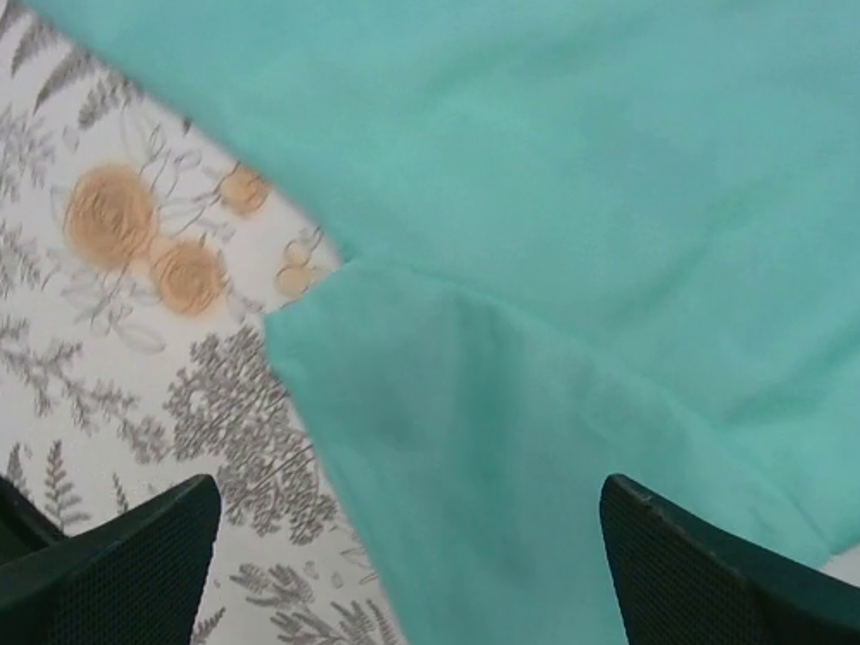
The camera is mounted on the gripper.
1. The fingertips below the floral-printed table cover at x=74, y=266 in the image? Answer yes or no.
Yes.
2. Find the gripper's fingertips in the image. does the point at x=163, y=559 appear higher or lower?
Lower.
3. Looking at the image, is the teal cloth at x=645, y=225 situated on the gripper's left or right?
Right.
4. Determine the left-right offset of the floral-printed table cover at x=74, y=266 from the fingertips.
Left: 13 cm.
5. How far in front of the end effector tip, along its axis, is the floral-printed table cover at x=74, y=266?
About 13 cm.
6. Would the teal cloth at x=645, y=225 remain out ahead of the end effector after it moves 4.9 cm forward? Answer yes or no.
Yes.
